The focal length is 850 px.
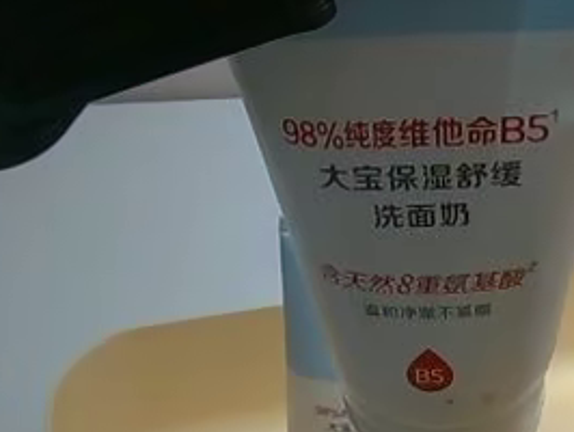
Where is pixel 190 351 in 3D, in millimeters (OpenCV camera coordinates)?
(-45, 64, 408)

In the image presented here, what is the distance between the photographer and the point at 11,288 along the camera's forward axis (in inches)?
20.60

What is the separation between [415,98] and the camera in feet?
0.446

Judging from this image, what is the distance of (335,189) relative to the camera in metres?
0.154

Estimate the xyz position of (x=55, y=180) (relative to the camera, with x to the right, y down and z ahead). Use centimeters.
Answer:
(-15.5, -2.3, 60.8)

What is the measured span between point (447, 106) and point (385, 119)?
0.010m

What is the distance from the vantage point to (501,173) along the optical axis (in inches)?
5.74

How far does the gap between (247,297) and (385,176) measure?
0.365 metres

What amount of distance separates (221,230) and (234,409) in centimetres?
15.8

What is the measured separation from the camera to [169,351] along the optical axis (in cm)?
40.3

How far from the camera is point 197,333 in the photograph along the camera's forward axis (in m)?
0.405

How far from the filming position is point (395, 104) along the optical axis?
0.137 metres

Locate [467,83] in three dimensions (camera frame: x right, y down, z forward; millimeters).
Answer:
(28, -21, 133)

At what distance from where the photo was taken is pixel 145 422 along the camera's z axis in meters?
0.417

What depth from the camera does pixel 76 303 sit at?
51.1cm
